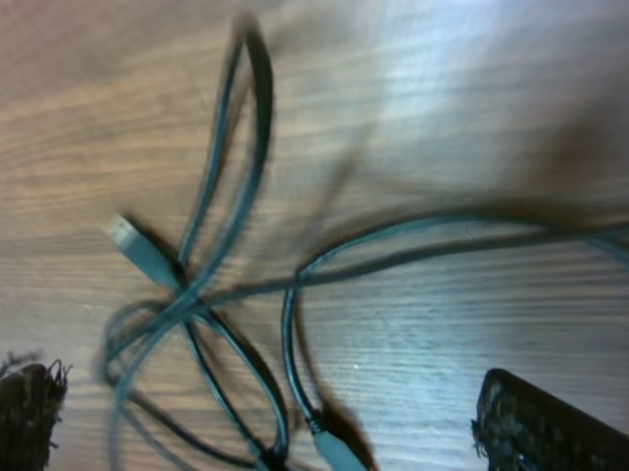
Estimate the camera's range to the point at (566, 98). Measure in cm. Answer in JSON.
=> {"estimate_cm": 12.4}
The point at (279, 278) — depth? Measure in cm. Answer in JSON.
=> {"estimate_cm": 17.9}
How much larger is the depth of the point at (89, 241) than that of the point at (408, 403)? Measure in cm. Answer in JSON.
=> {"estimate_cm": 3.8}
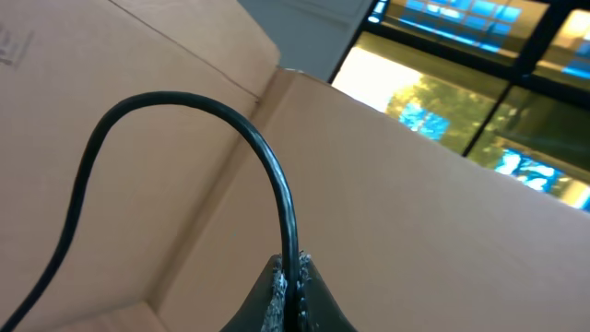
Estimate the camera's range to the point at (86, 81). Measure in cm. Answer in JSON.
=> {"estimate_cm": 42.9}
The point at (427, 299) — depth? Measure in cm. Answer in JSON.
=> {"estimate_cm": 54.8}
How much larger is the depth of the point at (454, 121) than that of the point at (76, 285)? Measure in cm. Answer in JSON.
=> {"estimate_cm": 121.4}
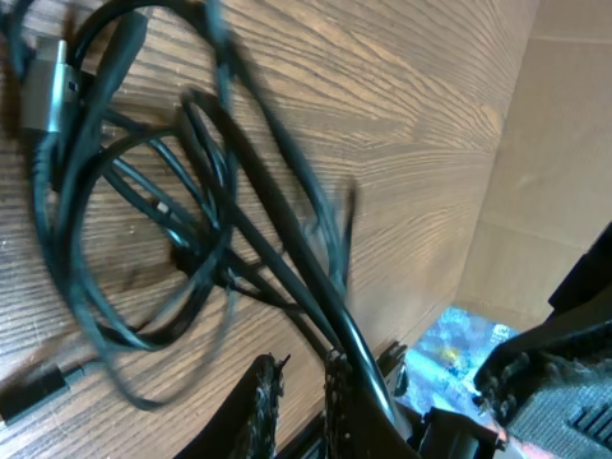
Estimate the camera's range to the point at (134, 31). Measure in cm. Answer in JSON.
=> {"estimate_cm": 15.1}
The point at (412, 52) — depth? Measure in cm. Answer in JSON.
=> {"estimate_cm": 37.6}
